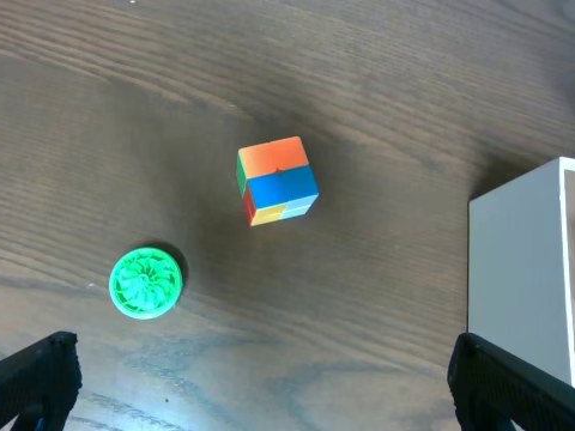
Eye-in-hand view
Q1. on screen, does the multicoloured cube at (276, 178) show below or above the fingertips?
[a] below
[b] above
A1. [b]

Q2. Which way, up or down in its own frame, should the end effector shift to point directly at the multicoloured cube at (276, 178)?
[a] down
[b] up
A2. [a]

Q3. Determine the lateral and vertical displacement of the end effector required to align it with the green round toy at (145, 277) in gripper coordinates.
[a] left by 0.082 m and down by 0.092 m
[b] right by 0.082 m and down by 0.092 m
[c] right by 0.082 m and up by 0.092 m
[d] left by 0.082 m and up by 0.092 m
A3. [a]

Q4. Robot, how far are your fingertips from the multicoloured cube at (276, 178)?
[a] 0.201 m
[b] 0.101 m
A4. [a]

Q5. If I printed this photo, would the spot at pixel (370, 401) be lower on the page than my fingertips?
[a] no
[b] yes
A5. [b]

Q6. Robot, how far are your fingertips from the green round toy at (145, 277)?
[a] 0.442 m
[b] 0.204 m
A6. [b]

